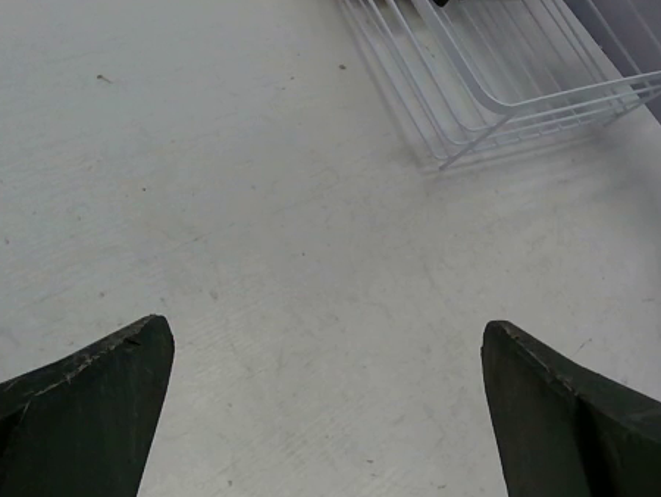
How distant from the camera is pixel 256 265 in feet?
1.340

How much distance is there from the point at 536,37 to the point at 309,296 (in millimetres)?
462

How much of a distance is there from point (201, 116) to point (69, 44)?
10.5 centimetres

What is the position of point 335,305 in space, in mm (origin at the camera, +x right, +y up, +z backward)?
(4, -41, -420)

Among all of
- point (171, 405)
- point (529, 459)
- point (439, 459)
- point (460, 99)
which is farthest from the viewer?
point (460, 99)

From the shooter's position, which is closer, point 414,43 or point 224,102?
point 224,102

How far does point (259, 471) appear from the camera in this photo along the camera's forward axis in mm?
350

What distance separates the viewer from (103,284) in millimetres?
361

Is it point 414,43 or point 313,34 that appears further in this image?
point 414,43

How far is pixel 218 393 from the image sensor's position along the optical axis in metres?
0.361

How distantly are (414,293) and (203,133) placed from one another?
0.203m

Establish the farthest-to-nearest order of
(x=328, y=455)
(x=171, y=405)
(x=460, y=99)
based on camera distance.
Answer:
(x=460, y=99), (x=328, y=455), (x=171, y=405)

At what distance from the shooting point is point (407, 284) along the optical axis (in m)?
0.454

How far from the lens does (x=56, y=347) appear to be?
0.335m

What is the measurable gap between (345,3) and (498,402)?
50.9 centimetres

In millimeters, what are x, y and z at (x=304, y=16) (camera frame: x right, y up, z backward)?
(-23, 211, -532)

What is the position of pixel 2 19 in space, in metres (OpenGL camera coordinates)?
(-0.229, 0.159, -0.409)

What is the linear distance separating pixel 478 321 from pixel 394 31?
29.9 centimetres

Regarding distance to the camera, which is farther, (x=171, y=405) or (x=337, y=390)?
(x=337, y=390)

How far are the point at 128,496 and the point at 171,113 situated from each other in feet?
1.156

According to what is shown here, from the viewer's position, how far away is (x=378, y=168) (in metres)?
0.491

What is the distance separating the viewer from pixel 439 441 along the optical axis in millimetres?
407

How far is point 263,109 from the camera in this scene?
0.468 metres
